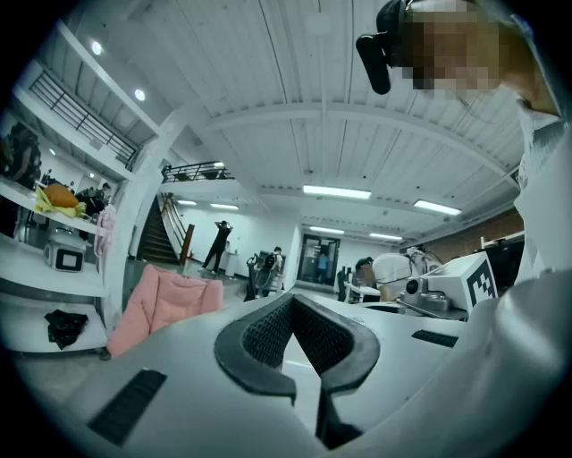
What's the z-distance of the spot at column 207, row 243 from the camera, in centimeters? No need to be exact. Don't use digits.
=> four hundred sixty-eight centimetres
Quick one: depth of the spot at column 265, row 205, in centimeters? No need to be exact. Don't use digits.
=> four hundred thirty-seven centimetres
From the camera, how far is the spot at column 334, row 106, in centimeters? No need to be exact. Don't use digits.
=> one hundred nineteen centimetres
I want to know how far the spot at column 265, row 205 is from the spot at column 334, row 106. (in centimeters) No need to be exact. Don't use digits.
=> three hundred forty-nine centimetres
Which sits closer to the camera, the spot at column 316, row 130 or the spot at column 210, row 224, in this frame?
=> the spot at column 316, row 130
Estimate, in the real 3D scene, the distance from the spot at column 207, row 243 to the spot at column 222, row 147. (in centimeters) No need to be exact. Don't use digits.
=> three hundred eighty-three centimetres
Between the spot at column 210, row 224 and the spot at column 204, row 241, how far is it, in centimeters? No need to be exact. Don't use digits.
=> seventy centimetres
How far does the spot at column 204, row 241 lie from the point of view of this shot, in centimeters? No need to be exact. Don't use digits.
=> four hundred seventy-two centimetres
